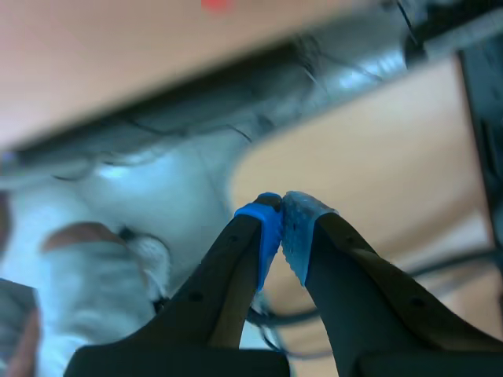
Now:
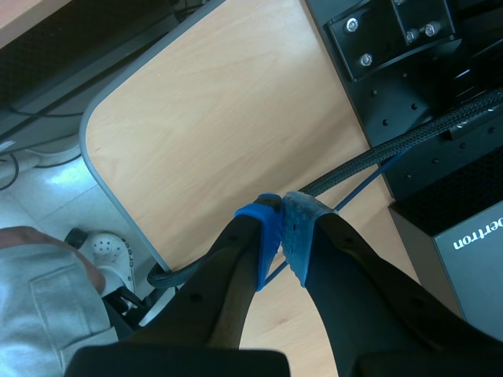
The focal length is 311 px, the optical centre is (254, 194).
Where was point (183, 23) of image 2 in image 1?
[347, 93]
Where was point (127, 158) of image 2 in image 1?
hidden
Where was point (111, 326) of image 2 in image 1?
hidden
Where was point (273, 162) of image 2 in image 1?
[395, 232]
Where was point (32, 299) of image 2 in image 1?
[97, 295]
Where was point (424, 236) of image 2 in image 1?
out of view
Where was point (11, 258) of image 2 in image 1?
[87, 252]
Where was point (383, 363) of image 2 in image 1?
on the gripper
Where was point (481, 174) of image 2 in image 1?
out of view
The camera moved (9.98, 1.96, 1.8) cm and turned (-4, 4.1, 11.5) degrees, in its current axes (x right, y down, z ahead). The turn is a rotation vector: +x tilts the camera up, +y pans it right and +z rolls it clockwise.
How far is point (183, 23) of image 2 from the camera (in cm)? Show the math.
Same point in image 1: (347, 93)
Lens distortion: small
Corrected for the turn = (347, 93) rotated by (4, -4.1, -11.5) degrees = (301, 56)
Parallax in x = 301 - 183 = 118 px
Pixels from centre = 301 - 254 = 47 px
Depth = (focal length * move right - pixels from centre * move ahead) / parallax = (311 * 9.98 - 47 * 1.8) / 118 = (3103.78 - 84.6) / 118 = 3019.18 / 118 = 25.6 cm
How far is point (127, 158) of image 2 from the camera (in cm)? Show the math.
Same point in image 1: hidden, so can't triangulate
Depth: about 28.1 cm
